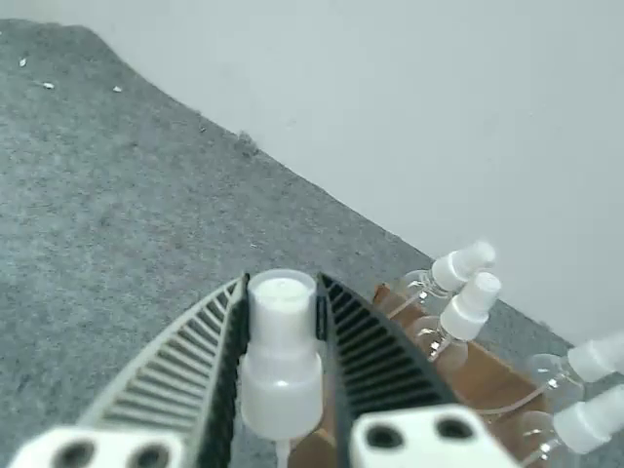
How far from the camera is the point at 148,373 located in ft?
0.296

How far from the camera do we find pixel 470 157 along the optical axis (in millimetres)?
488

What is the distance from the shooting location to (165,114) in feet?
1.838

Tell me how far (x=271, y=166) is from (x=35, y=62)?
0.307 meters

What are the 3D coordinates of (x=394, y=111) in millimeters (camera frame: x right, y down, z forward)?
(94, -148, 505)

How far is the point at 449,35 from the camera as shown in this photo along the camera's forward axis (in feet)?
1.456

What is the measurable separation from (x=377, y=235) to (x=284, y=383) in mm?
434

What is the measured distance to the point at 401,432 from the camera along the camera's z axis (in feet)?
0.245

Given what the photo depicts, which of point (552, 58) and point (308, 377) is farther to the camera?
point (552, 58)

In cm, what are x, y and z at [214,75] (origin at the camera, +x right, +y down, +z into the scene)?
(-13.1, -22.0, 59.0)

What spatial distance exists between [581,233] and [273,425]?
1.478 feet

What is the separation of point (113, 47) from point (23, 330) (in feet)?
1.568

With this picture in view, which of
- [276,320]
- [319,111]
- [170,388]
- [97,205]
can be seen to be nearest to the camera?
[170,388]

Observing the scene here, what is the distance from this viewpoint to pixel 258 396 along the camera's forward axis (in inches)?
5.20

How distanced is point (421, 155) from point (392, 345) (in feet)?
1.459

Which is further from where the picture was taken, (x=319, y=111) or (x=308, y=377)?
(x=319, y=111)

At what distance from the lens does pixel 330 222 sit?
53.1 centimetres

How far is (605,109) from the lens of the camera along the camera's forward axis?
16.06 inches

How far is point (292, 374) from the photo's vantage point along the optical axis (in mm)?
130

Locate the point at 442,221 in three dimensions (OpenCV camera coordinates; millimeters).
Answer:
(158, -23, 537)

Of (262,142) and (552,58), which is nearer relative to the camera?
(552,58)

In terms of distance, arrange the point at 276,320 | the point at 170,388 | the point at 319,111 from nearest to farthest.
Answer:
1. the point at 170,388
2. the point at 276,320
3. the point at 319,111

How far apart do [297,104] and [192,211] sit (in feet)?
0.681
